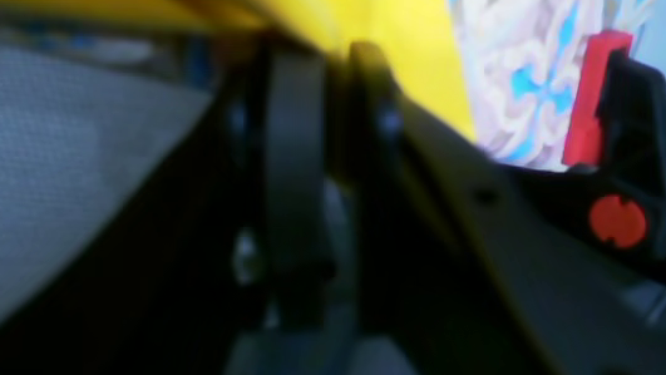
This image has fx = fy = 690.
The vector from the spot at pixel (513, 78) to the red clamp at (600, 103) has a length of 6.9cm.
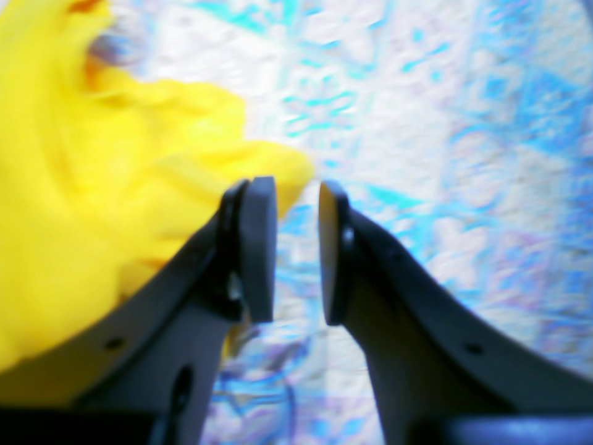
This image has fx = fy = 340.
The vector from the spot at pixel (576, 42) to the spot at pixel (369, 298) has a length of 51.1cm.
